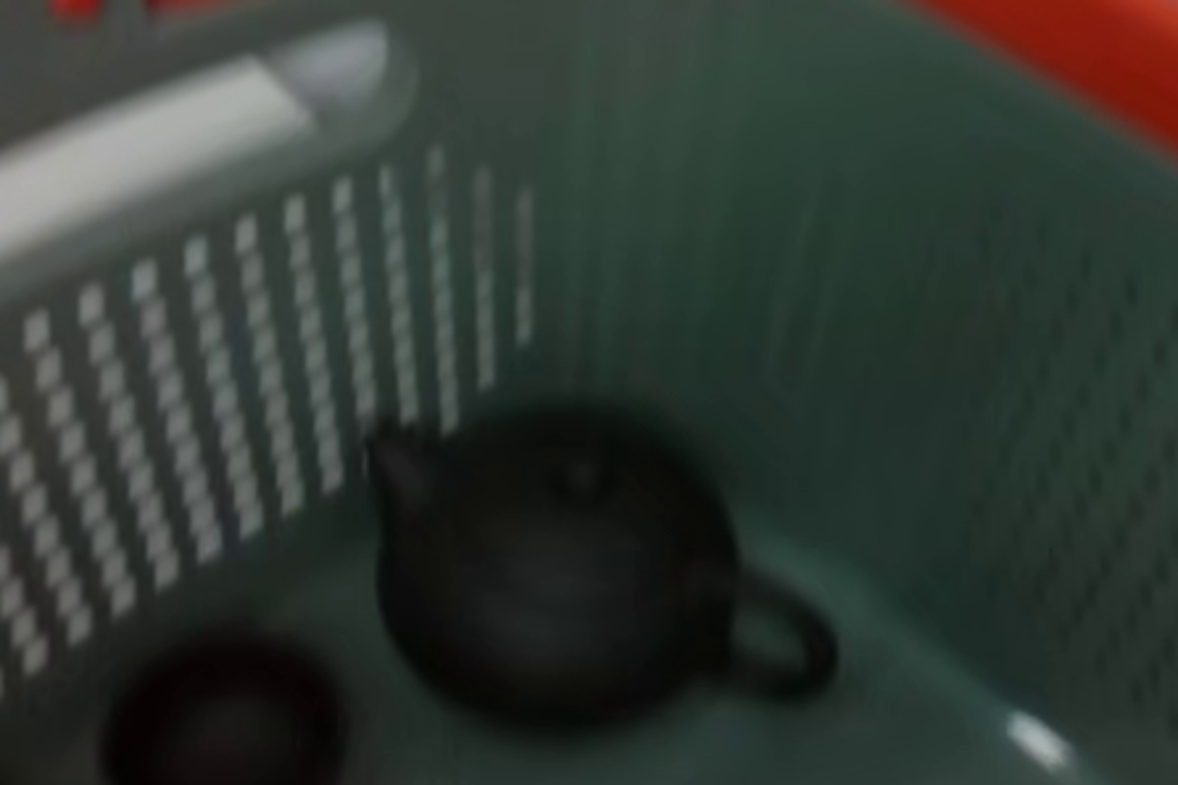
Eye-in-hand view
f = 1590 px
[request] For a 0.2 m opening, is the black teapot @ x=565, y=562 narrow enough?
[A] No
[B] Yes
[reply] B
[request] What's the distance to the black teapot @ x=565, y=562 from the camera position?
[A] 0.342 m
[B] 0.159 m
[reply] A
